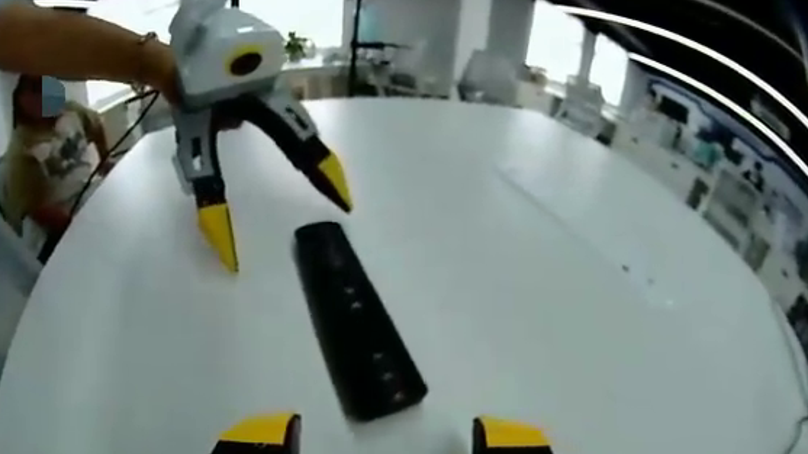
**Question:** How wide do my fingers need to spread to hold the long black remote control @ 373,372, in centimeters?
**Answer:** 4.1

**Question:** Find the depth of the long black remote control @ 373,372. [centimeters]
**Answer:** 14.6

